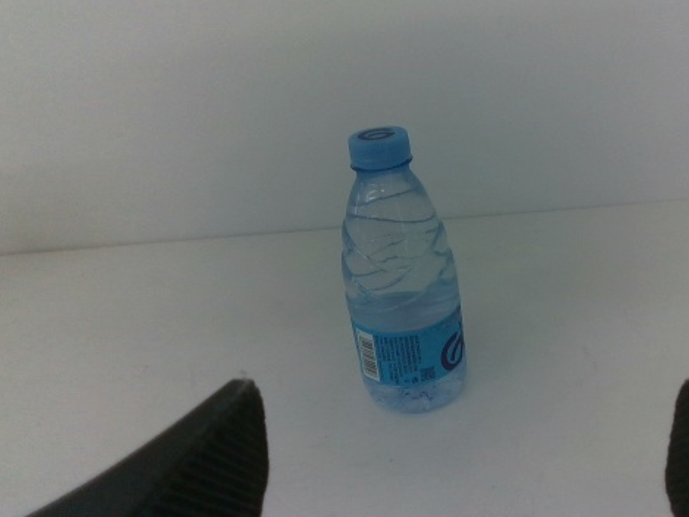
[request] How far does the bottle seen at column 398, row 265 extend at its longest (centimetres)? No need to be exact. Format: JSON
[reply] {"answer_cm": 16}
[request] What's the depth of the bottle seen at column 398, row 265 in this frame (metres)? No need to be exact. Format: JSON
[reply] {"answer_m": 0.35}
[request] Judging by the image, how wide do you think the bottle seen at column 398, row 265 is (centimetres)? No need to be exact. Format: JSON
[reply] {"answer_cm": 6}
